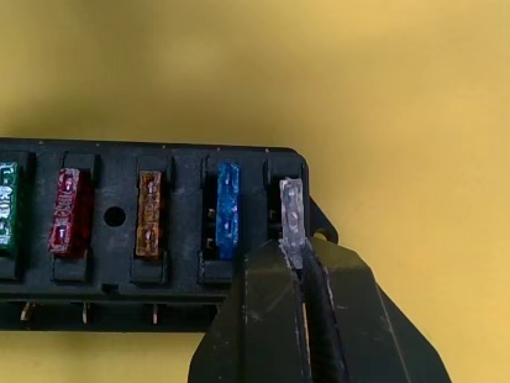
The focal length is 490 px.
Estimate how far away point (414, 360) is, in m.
0.07
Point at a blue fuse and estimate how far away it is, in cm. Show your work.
Pixel: (229, 179)
Endpoints: (227, 162), (227, 258)
Span in pixels = 258 - 162 = 96 px
Physical span ≈ 2.2 cm
Distance = focal length × physical span / span in pixels = 490 × 2.2 / 96 = 11.2 cm
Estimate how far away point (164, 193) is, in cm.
11.7
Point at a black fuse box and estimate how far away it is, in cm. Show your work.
Pixel: (110, 288)
Endpoints: (119, 330), (121, 142)
Span in pixels = √((121 - 119)² + (330 - 142)²) = 188 px
Physical span ≈ 4.7 cm
Distance = focal length × physical span / span in pixels = 490 × 4.7 / 188 = 12.2 cm
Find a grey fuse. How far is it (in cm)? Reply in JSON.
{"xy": [292, 187], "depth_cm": 10.4}
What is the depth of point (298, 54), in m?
0.15
